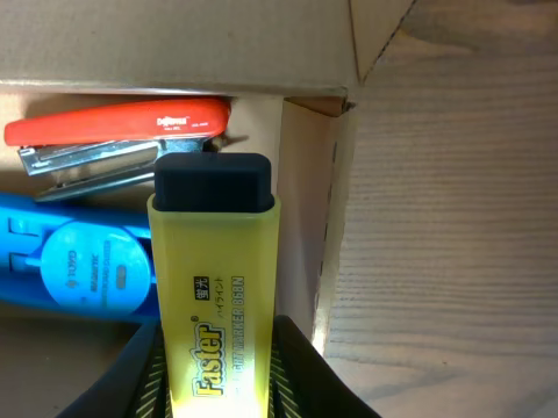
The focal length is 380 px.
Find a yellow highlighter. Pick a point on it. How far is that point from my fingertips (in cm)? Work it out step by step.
Where the fingertips would meet: pixel (223, 345), depth ≈ 9.5 cm
Yellow highlighter: pixel (213, 204), depth ≈ 6.9 cm
Forward = object depth - fingertip depth = 6.9 - 9.5 = -2.6 cm
Right of the fingertips ≈ -0.2 cm
Down from the fingertips ≈ -3.5 cm
Straight-line distance = sqrt(forward^2 + right^2 + down^2) = sqrt((-2.6)^2 + (-0.2)^2 + (-3.5)^2) = 4.4 cm
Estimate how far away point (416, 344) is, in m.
0.220
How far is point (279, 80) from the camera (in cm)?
8.5
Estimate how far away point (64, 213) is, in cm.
18.2
